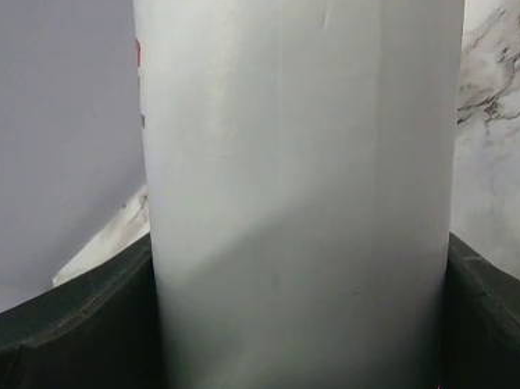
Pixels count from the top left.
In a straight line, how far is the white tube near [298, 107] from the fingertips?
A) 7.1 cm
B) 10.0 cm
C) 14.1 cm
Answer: A)
